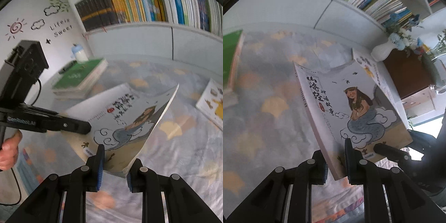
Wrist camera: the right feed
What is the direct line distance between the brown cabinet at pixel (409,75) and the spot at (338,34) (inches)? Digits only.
18.1
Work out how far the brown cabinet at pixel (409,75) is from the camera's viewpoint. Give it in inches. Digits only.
18.9
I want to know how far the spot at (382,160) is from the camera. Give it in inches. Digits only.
10.8
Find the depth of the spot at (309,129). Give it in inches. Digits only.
8.0
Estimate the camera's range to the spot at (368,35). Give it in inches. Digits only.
18.0
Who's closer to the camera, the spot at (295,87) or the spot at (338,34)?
spot at (295,87)
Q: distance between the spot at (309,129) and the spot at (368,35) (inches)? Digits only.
23.0
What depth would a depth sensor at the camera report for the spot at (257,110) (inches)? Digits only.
6.2
